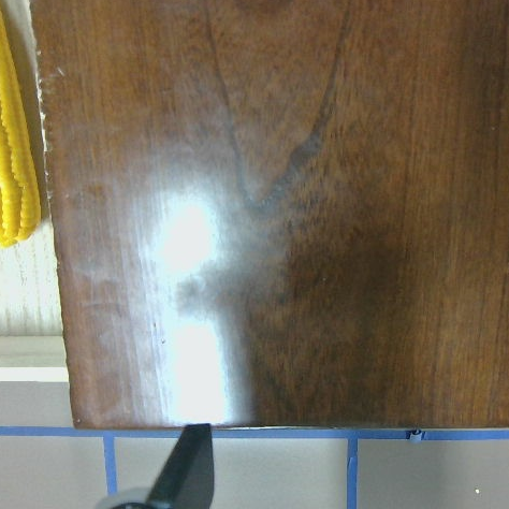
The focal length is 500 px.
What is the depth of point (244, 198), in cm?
23.6
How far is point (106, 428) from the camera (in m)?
0.26
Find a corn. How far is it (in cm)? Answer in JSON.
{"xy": [8, 197], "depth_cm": 28.9}
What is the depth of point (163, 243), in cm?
24.0
